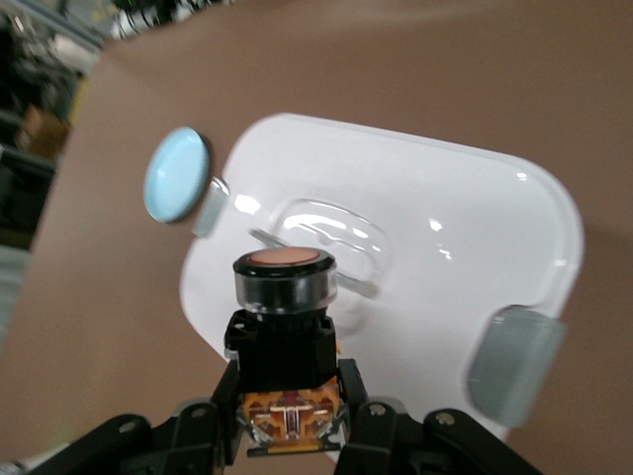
measured depth of point (183, 229) (metres): 0.692
closer one (point (227, 261), point (494, 255)): point (494, 255)
point (598, 287) range from camera (metres): 0.321
